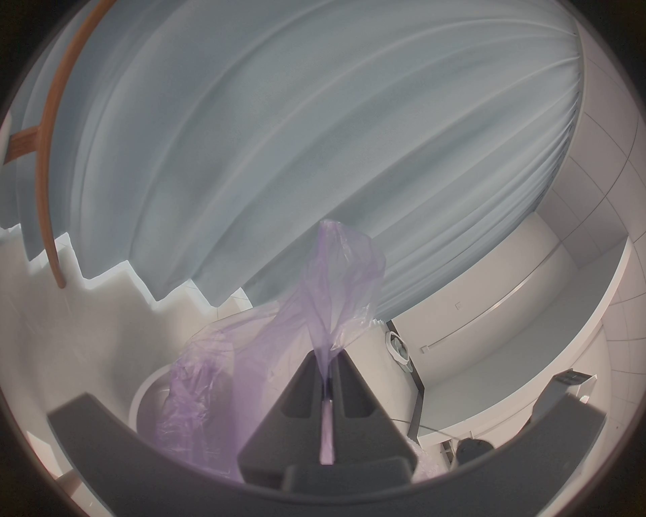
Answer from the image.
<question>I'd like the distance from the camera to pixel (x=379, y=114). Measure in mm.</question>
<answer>About 249 mm.</answer>
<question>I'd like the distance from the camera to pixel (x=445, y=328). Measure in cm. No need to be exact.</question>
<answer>About 176 cm.</answer>
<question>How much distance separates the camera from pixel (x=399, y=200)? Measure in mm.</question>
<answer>About 430 mm.</answer>
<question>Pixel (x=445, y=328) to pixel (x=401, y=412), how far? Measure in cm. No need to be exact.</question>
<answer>About 116 cm.</answer>
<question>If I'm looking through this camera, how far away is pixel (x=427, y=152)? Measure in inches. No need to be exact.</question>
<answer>About 15 in.</answer>
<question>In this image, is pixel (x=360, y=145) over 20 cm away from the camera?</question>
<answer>Yep.</answer>
